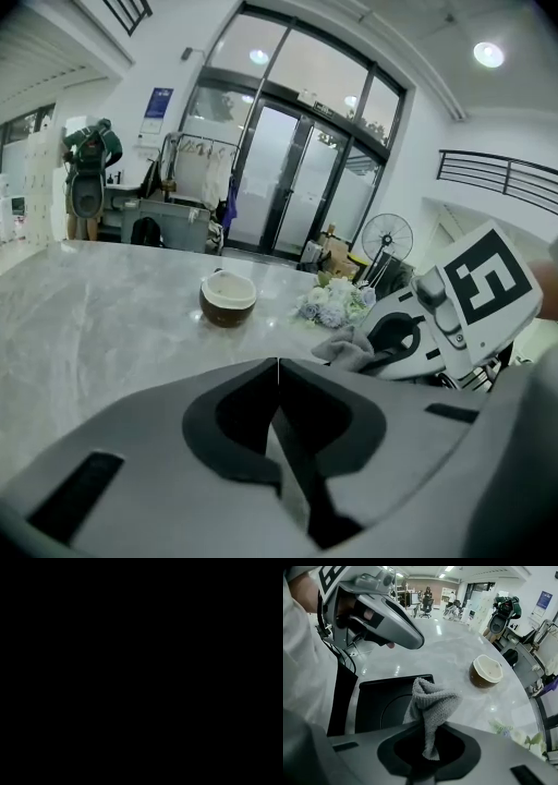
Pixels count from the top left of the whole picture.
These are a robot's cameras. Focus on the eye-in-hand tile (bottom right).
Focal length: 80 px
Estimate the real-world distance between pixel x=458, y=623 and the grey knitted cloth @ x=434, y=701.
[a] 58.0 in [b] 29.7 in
b
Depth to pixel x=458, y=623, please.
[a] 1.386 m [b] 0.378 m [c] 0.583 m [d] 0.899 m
c
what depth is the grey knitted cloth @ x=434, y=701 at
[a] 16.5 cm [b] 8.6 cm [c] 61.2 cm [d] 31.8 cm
b
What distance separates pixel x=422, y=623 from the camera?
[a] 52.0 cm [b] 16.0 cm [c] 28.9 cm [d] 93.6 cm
a
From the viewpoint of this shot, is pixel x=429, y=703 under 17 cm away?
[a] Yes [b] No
a
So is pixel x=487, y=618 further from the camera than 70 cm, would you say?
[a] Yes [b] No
a
